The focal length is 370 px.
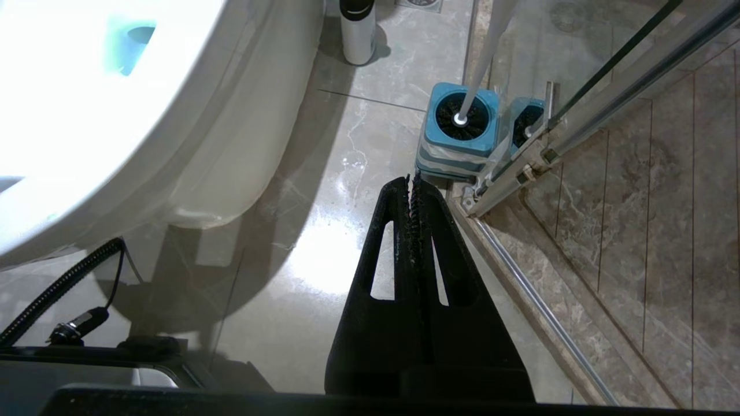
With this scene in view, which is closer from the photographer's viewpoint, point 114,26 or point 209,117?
point 209,117

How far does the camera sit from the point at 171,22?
305 millimetres

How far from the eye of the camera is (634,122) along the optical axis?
72.0cm

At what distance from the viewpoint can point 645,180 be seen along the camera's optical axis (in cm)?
69.2

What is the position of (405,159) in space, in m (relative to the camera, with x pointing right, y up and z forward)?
(0.069, 0.099, 0.711)

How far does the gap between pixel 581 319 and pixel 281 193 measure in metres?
0.556

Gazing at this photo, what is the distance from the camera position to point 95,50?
480mm

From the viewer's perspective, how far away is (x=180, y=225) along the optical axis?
0.645 metres

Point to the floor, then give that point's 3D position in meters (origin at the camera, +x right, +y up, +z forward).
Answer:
[324, 230], at (-0.082, -0.035, 0.675)

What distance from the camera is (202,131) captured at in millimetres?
375

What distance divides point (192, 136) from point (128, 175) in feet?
0.271

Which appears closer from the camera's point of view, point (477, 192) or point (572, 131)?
point (572, 131)

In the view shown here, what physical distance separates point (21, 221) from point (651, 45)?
43.4 centimetres

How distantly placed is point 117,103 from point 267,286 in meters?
0.423

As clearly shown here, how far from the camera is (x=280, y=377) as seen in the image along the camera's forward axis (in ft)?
2.016

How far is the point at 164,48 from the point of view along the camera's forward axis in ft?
0.983

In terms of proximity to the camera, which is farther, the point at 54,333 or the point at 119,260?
the point at 119,260

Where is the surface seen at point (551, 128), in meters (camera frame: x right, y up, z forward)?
(0.172, 0.079, 0.349)
